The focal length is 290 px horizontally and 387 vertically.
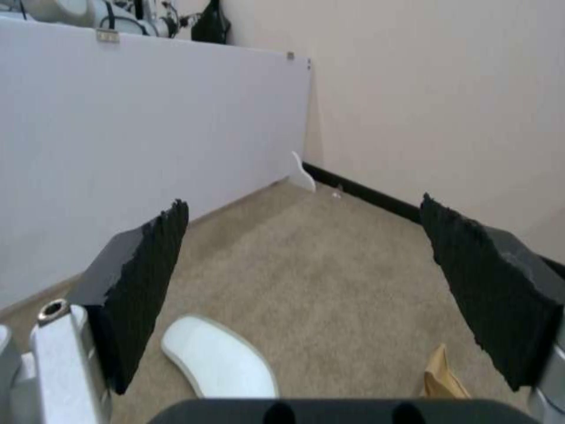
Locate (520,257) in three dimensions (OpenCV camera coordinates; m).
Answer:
(0.069, 0.010, 0.083)

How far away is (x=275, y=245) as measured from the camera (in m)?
0.92

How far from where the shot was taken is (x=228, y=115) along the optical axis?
3.102 feet

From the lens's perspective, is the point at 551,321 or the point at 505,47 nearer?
the point at 551,321

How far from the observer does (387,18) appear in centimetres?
106.9

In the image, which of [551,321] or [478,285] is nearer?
[551,321]

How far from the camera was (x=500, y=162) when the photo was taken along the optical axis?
0.96m

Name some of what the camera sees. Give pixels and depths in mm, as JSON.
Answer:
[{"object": "slipper", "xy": [218, 359], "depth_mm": 523}, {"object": "cardboard", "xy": [443, 377], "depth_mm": 494}]

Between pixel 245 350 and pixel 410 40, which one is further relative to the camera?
pixel 410 40

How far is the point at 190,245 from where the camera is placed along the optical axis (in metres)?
0.85

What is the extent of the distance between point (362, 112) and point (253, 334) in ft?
2.87

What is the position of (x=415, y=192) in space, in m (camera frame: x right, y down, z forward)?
(0.533, -0.057, 1.156)

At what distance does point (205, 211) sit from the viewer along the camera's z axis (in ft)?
3.15

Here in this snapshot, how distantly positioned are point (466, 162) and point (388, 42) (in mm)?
440

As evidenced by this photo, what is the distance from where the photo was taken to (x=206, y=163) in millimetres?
915

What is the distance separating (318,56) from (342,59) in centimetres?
12.1

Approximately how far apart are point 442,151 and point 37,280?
48.60 inches

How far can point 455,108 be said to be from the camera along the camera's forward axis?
1006mm
